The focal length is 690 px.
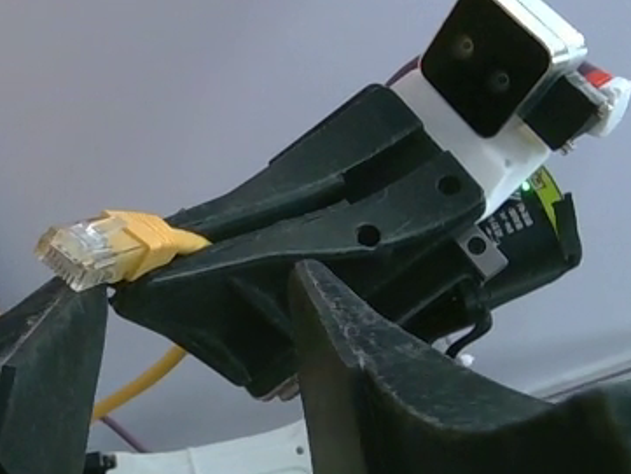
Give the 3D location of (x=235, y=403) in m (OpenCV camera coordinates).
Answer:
(-0.102, 0.206, 0.859)

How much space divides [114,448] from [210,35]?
0.531 metres

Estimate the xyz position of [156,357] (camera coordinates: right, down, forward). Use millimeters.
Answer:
(-198, 150, 841)

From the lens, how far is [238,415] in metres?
0.865

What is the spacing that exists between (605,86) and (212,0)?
0.557 m

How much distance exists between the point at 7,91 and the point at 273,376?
0.622 metres

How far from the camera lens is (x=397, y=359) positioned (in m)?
0.091

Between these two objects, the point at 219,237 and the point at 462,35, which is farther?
the point at 462,35

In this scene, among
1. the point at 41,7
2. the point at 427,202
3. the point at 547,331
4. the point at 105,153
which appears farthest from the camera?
the point at 547,331

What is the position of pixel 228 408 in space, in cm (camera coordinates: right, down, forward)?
(-11.1, 21.3, 86.0)

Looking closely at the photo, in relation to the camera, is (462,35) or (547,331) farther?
(547,331)

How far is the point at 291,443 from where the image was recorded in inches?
22.54

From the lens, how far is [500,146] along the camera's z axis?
253mm

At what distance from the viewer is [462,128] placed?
253mm

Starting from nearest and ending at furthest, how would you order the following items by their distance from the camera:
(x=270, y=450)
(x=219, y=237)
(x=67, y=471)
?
(x=67, y=471), (x=219, y=237), (x=270, y=450)

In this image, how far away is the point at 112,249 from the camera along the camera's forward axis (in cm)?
13.7

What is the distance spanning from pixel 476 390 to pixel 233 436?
0.837m

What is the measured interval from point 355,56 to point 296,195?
58.4cm

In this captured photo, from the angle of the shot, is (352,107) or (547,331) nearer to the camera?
(352,107)

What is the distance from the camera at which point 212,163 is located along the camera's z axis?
2.542 ft

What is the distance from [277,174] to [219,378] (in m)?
0.670

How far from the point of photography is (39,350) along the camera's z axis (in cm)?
9.3

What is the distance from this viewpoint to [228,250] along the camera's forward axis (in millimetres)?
183
